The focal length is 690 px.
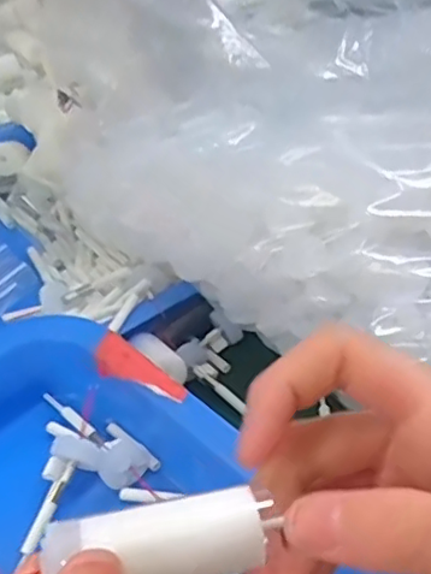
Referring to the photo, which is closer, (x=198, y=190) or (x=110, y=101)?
(x=198, y=190)

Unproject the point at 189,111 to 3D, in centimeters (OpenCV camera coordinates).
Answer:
(-1.2, -9.7, 42.2)

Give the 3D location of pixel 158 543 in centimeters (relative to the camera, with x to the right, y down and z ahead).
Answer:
(-1.3, 5.6, 14.7)

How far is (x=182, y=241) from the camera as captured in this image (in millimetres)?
348

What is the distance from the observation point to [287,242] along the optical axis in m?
0.317

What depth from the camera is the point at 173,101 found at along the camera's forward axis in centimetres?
42.3

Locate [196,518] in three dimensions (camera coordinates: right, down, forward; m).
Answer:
(-0.004, 0.052, 0.152)

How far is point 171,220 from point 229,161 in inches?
1.65

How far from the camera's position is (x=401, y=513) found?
0.142 meters

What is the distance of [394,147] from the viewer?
320mm

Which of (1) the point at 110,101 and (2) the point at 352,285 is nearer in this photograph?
(2) the point at 352,285

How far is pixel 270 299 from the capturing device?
1.050 feet

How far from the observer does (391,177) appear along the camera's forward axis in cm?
30.8

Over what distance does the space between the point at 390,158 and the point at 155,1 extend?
0.159m

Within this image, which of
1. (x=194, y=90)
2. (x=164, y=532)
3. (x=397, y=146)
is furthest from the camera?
(x=194, y=90)

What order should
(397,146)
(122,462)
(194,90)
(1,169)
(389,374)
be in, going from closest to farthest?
(389,374)
(122,462)
(397,146)
(194,90)
(1,169)

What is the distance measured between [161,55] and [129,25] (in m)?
0.021

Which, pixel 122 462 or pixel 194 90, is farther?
pixel 194 90

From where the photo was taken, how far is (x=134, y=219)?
0.377 metres

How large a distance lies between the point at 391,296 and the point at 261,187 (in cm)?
7.8

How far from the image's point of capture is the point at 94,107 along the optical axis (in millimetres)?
439

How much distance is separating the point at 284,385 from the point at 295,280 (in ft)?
0.485
